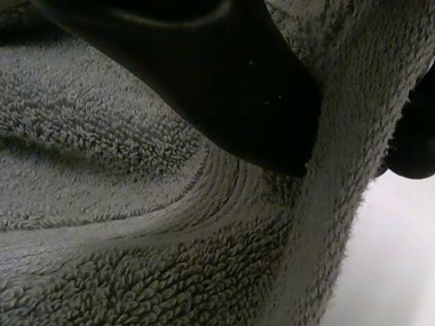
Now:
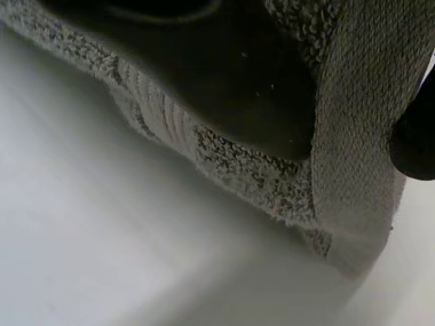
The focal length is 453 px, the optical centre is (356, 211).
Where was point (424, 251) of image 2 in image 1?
[393, 286]
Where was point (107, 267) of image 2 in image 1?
out of view
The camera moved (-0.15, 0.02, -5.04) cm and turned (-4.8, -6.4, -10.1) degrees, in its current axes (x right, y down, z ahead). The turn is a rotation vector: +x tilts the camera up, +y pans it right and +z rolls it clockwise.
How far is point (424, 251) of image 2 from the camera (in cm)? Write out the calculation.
Match in image 1: (393, 286)
Lens distortion: small
With the camera's turn undone = (393, 286) rotated by (4.8, 6.4, 10.1) degrees = (433, 258)
Parallax in x = 433 − 424 = 9 px, too small to triangulate
Estimated depth ≈ 33.2 cm
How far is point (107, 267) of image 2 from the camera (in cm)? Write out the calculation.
Match in image 1: out of view, so can't triangulate
Estimated depth ≈ 20.3 cm
